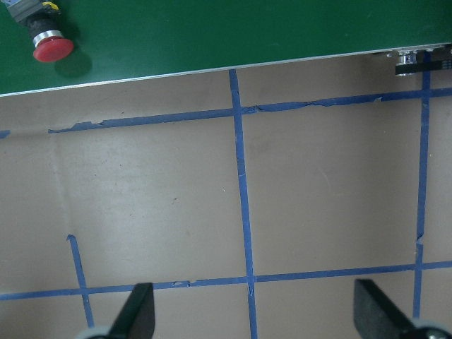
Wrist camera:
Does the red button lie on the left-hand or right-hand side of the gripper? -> left
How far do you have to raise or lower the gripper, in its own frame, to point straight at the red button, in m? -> 0.157 up
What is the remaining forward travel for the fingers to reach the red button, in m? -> 0.182
